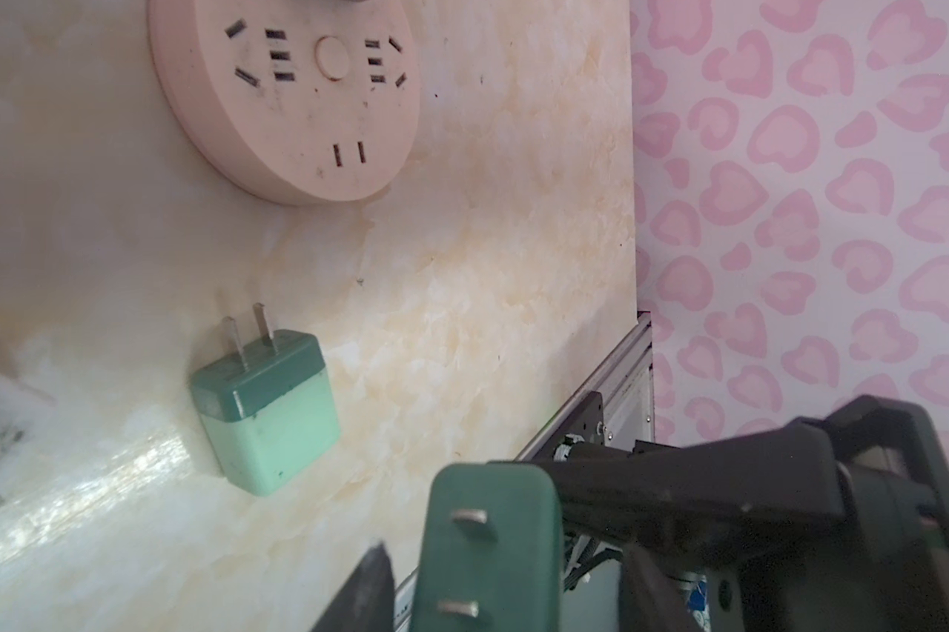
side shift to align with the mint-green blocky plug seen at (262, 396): Left: 8 centimeters
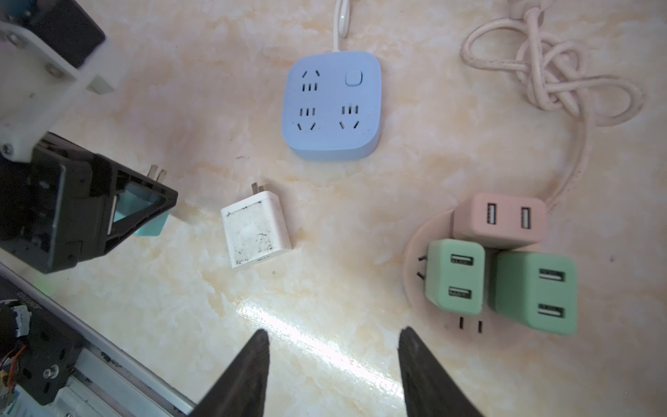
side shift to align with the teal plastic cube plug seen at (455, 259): Right: 8 centimeters
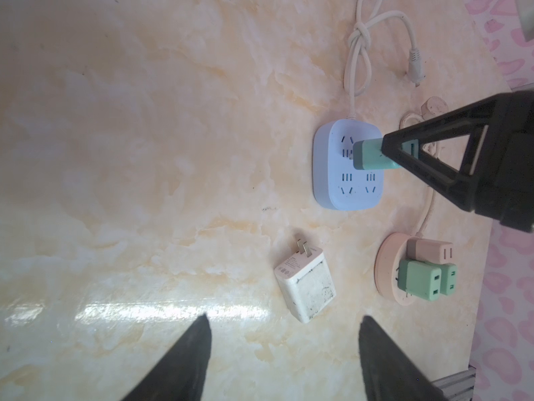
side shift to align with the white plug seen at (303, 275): Right: 2 centimeters
